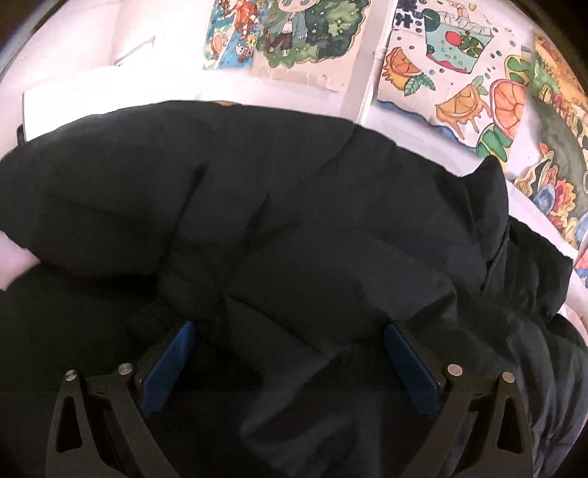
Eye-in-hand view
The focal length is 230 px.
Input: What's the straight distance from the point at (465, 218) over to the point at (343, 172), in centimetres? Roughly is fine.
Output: 13 centimetres
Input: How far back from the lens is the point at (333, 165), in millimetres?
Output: 157 millimetres
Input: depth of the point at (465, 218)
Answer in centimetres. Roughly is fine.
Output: 17 centimetres
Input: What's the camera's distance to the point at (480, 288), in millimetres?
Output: 144 millimetres
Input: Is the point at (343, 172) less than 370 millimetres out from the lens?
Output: Yes
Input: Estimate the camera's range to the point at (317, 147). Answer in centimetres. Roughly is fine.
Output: 16 centimetres
